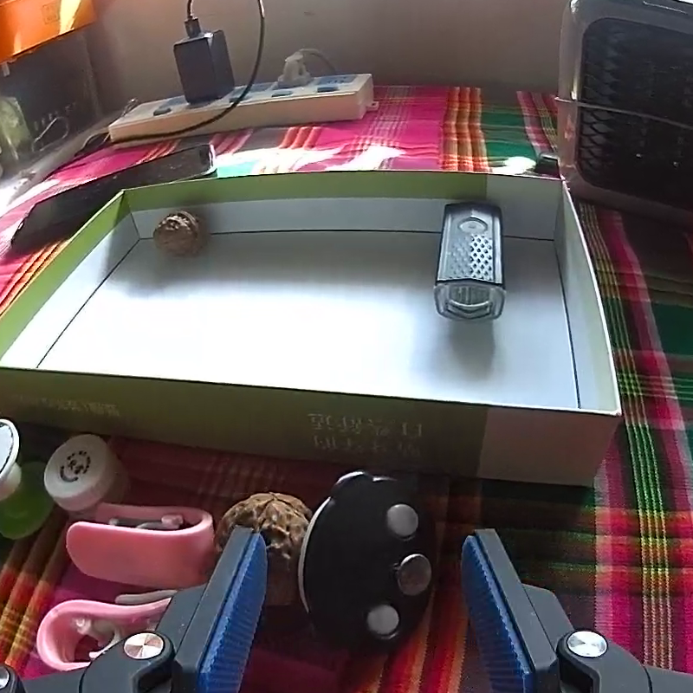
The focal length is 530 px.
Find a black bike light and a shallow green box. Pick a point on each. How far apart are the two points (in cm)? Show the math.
Black bike light: at (469, 262), depth ≈ 20.2 cm
Shallow green box: at (225, 409), depth ≈ 16.0 cm
Offset in the image plane ≈ 10.2 cm
Depth offset = 20.2 − 16.0 = 4.2 cm
Distance = √(offset in the image plane² + depth offset²) = √(10.2² + 4.2²) = 11.0 cm
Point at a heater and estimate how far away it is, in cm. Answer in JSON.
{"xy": [667, 106], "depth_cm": 20.7}
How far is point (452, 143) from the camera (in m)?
0.354
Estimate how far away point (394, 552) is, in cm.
12.9
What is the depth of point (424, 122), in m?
0.393
